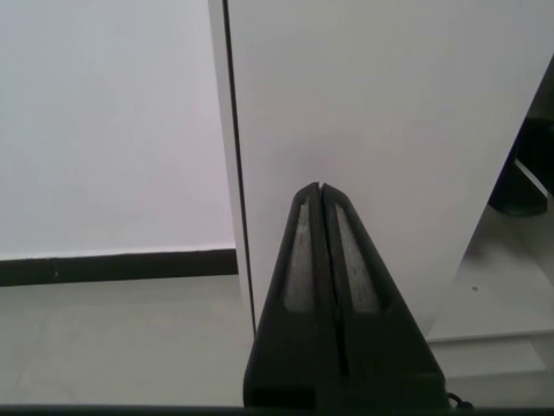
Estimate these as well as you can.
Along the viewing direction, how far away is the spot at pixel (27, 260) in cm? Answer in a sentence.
The camera is 71.3 centimeters from the spot at pixel (27, 260).
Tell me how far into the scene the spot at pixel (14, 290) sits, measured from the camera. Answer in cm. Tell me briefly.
Around 74.7 centimeters.
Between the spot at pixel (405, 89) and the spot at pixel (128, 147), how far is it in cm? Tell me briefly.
About 45.2 centimeters.
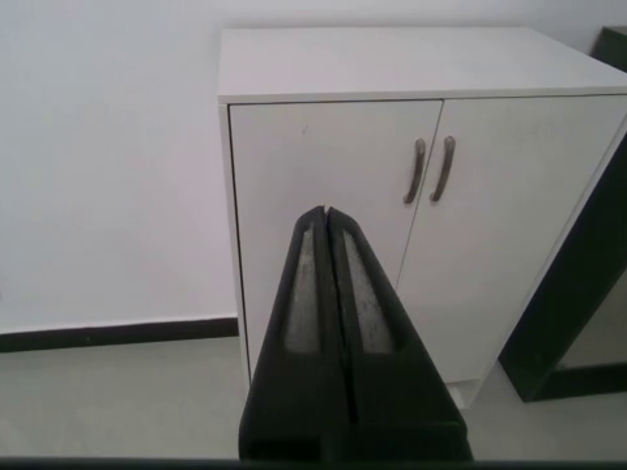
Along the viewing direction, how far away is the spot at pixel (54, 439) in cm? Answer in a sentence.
The camera is 87.3 centimeters from the spot at pixel (54, 439).
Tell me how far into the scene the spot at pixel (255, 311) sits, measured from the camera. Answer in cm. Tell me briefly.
Around 63.5 centimeters.
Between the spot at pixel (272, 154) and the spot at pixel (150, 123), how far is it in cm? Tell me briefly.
About 34.4 centimeters.
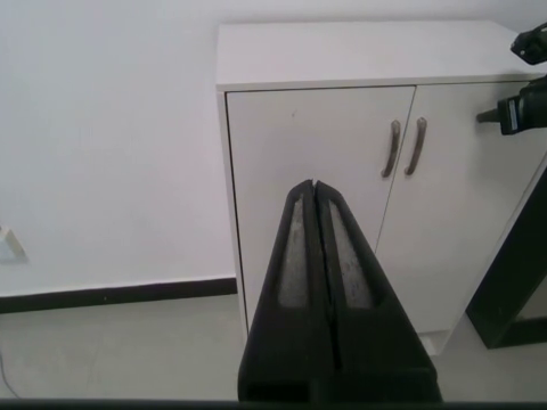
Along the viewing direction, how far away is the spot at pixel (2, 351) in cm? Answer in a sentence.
The camera is 97.6 centimeters from the spot at pixel (2, 351).
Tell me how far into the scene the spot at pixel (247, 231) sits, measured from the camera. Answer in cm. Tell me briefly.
Around 57.0 centimeters.
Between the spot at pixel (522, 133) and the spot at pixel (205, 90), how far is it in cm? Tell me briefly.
About 53.0 centimeters.
